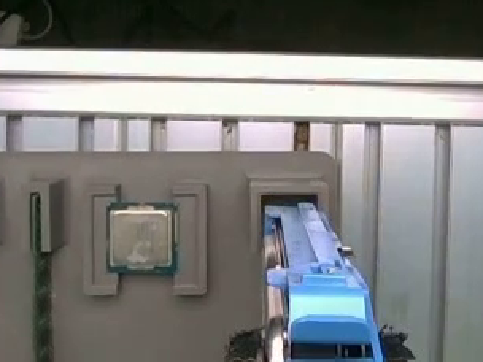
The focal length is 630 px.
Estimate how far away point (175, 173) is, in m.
0.342
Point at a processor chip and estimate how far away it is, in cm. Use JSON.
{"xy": [142, 231], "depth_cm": 33.1}
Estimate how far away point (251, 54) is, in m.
0.350
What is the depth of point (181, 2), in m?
1.162
